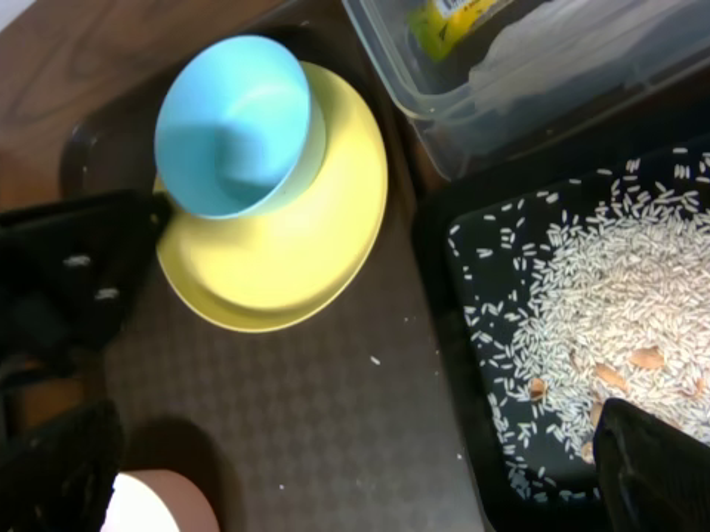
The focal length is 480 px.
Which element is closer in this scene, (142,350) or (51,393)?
(142,350)

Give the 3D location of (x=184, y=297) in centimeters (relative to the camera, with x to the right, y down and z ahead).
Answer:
(-12.1, 2.3, 34.0)

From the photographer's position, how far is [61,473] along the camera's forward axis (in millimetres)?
77

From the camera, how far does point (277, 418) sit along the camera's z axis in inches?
12.56

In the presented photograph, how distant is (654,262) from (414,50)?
17.2cm

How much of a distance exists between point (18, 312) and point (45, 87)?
0.352 m

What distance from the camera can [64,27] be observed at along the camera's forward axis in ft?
1.483

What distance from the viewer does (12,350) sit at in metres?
0.206

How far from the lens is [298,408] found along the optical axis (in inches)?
12.35

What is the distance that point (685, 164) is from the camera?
24.2 centimetres

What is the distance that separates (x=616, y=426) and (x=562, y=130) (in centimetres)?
21.6

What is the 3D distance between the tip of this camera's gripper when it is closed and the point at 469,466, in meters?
0.190

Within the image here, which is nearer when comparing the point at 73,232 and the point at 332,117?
the point at 73,232

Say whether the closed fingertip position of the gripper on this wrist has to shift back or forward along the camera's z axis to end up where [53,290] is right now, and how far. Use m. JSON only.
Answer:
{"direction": "forward", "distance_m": 0.119}

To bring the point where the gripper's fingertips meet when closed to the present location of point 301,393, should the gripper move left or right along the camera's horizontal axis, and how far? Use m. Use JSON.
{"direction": "left", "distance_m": 0.035}

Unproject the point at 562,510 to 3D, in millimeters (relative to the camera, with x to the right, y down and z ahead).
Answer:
(109, 128, 250)

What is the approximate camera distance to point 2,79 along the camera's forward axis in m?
0.483

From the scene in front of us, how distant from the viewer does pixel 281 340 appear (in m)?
0.323

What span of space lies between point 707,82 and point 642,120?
35 mm

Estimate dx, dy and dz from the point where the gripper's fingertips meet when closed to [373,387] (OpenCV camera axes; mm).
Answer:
(12, 40, 200)

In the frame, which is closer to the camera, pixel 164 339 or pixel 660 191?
pixel 660 191

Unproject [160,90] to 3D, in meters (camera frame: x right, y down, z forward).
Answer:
(-0.156, -0.141, 0.382)

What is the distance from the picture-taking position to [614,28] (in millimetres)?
222

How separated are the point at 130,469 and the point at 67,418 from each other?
1.104 ft

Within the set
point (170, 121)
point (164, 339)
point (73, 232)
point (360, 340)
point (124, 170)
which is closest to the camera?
point (73, 232)

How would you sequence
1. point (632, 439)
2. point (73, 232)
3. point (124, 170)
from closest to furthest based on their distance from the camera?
1. point (632, 439)
2. point (73, 232)
3. point (124, 170)

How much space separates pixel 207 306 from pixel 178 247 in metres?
0.055
